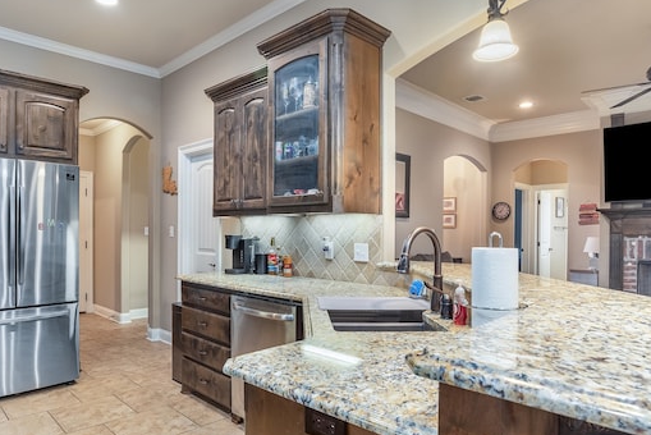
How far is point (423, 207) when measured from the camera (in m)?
5.78

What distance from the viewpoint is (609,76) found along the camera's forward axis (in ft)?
16.5

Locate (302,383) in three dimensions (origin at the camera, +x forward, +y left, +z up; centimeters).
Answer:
(106, 6, -40)

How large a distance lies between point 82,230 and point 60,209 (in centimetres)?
322

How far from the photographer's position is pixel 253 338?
108 inches

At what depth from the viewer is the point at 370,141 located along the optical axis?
2865 millimetres

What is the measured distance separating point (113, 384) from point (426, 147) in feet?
14.7

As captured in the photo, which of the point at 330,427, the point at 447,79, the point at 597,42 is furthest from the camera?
the point at 447,79

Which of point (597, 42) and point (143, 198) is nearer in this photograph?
point (597, 42)

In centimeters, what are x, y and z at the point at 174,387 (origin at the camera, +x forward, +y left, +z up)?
(349, 124, -138)

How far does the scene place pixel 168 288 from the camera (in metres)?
4.78

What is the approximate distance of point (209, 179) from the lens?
171 inches

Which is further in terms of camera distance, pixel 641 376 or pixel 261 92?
pixel 261 92

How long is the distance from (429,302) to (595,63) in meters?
3.81

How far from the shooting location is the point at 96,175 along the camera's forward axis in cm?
634

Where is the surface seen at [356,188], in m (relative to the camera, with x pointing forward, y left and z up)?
(2.76, -0.19, 0.18)

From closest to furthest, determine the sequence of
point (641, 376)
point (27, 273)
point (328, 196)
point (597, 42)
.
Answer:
1. point (641, 376)
2. point (328, 196)
3. point (27, 273)
4. point (597, 42)

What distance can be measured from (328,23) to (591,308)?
2173mm

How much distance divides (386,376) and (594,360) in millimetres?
575

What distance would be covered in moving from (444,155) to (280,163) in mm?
3725

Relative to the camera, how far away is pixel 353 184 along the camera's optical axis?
275cm

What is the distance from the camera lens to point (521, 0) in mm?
2396

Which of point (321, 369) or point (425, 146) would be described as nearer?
point (321, 369)
